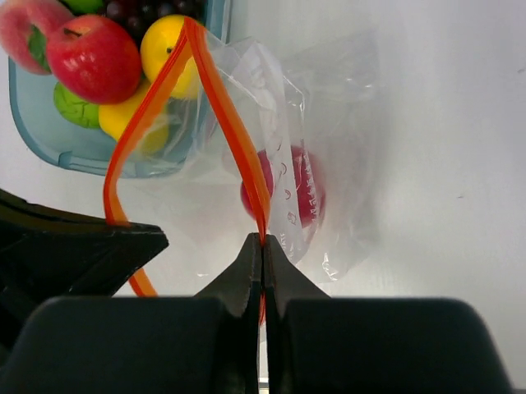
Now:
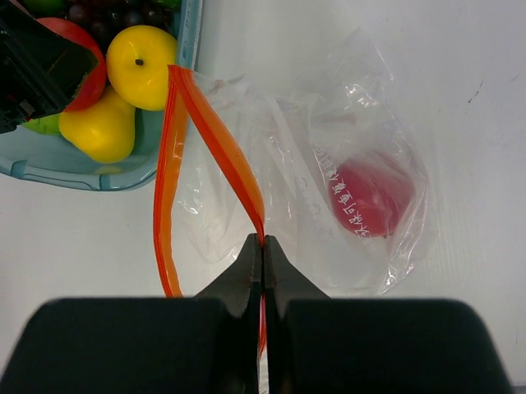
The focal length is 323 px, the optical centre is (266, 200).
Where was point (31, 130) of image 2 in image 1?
[76, 124]
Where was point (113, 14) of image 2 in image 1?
[146, 7]
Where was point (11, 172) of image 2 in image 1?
[58, 163]
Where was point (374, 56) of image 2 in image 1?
[410, 30]
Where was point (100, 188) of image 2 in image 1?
[136, 175]
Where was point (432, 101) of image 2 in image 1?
[478, 74]
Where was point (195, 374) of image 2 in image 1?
on the gripper
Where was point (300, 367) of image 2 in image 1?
on the gripper
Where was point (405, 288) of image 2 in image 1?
[448, 279]
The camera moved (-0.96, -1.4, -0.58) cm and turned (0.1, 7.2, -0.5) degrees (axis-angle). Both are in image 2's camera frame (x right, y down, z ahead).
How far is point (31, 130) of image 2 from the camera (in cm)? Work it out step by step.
Same point in image 1: (76, 124)
Lens distortion: small
With the camera's turn undone = (76, 124) rotated by (-0.1, -7.2, 0.5) degrees = (18, 116)
Disparity in y = 116 - 130 = -14 px
Pixels from centre = 116 - 200 = -84 px
Depth = (focal length × move down - pixels from centre × move ahead) / disparity = (323 × (-1.4) - (-84) × (-0.58)) / (-14) = (-452.2 - 48.72) / (-14) = -500.92 / (-14) = 35.8 cm
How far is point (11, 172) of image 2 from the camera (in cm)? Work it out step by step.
Same point in image 1: (58, 163)
Lens distortion: small
With the camera's turn undone = (58, 163) rotated by (-0.1, -7.2, 0.5) degrees = (-4, 158)
Disparity in x = -4 - 11 = -15 px
Pixels from centre = -4 - 266 = -270 px
Depth = (focal length × move right - pixels from centre × move ahead) / disparity = (323 × (-0.96) - (-270) × (-0.58)) / (-15) = (-310.08 - 156.6) / (-15) = -466.68 / (-15) = 31.1 cm
